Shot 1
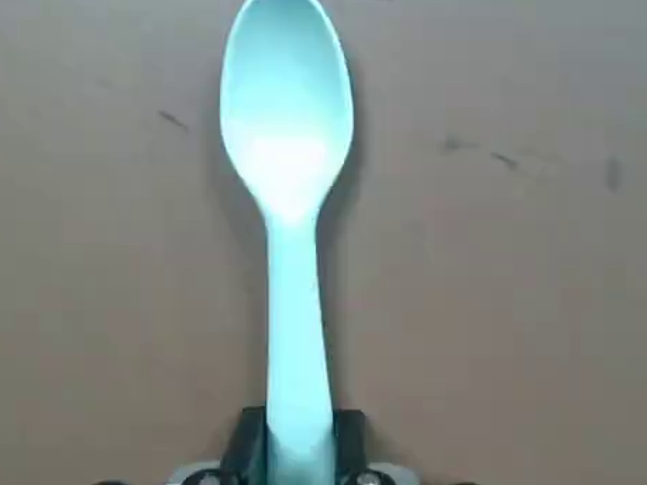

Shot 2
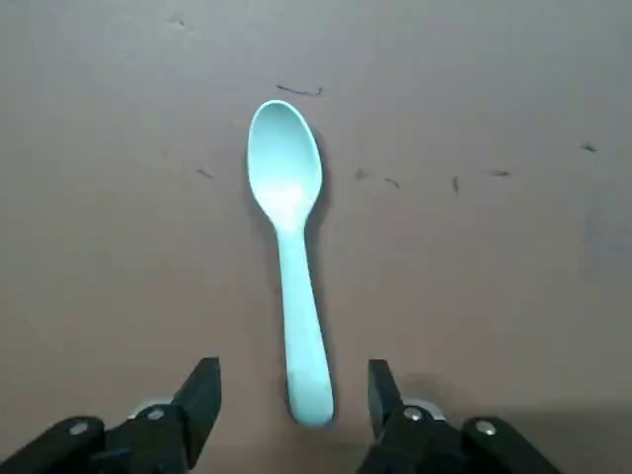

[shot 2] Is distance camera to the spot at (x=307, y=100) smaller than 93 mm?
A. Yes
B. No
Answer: B.
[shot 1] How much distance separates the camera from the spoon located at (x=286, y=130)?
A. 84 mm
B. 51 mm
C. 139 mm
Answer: C.
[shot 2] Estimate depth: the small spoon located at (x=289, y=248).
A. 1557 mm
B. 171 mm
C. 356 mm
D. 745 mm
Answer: B.
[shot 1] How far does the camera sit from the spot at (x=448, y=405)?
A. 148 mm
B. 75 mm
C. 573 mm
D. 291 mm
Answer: A.
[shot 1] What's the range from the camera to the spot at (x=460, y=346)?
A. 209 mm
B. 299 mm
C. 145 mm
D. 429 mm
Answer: C.
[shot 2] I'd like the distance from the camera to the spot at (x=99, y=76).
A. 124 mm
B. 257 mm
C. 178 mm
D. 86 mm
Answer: C.
